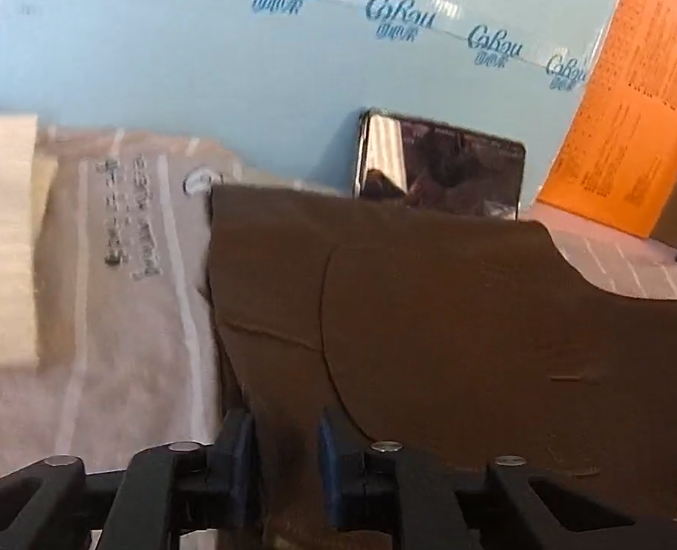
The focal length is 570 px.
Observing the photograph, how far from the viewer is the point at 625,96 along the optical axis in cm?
50.5

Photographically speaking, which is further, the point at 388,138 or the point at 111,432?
the point at 388,138

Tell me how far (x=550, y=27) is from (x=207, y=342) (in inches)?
14.15

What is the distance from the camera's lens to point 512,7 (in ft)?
1.215

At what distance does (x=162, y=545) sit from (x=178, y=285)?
0.182 meters

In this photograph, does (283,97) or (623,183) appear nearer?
(283,97)

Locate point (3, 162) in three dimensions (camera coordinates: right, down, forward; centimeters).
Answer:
(-15.9, -5.5, 23.3)

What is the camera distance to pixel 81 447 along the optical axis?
0.159 m

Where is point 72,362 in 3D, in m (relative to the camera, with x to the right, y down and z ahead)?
(-0.095, 0.031, 0.185)

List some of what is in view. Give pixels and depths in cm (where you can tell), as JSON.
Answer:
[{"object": "brown garment", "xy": [475, 339]}, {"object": "phone", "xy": [441, 168], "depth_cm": 40.9}, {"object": "pale blue box", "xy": [285, 66], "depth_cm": 33.5}]

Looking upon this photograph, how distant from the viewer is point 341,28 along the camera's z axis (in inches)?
13.15

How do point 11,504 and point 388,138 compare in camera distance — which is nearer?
point 11,504

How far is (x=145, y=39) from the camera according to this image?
29.2cm

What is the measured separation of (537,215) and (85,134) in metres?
0.401

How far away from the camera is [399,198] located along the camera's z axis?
0.398m

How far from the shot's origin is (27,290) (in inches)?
7.15

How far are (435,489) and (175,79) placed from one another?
0.965ft

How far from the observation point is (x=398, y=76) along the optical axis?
0.370m
